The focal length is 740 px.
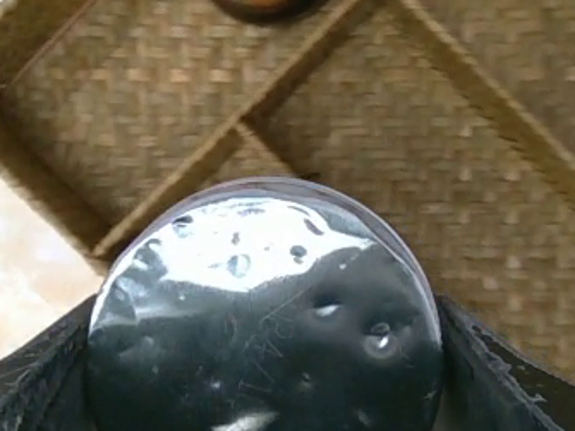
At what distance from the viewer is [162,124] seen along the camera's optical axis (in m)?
0.37

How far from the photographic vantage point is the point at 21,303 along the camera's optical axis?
382 millimetres

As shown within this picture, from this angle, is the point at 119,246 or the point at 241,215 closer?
the point at 241,215

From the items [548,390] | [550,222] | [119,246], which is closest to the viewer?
[548,390]

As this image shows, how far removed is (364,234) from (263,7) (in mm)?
222

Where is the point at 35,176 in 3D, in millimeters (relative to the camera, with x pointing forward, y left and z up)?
(343, 116, 18)

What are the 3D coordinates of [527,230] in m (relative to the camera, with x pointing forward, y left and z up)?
(0.362, -0.117, -0.008)

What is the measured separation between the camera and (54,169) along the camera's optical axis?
372 mm

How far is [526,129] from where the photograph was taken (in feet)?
1.03

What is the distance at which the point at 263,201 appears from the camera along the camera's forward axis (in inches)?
4.62

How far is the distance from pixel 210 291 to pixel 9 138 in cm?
27.5

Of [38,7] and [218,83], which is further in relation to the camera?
[218,83]

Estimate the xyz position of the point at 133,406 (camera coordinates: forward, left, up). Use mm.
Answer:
(90, 19, -23)

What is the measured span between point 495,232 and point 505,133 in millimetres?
49

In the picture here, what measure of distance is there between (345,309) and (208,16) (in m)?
0.28

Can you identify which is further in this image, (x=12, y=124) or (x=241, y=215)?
(x=12, y=124)

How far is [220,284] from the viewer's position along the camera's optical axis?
0.379ft

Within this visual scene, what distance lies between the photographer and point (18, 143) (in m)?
0.36

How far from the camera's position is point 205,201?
0.12 meters

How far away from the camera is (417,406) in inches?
3.54

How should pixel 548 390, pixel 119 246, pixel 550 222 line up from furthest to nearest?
pixel 550 222, pixel 119 246, pixel 548 390

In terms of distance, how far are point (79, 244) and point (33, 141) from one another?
86mm

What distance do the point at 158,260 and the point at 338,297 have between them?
2.9cm
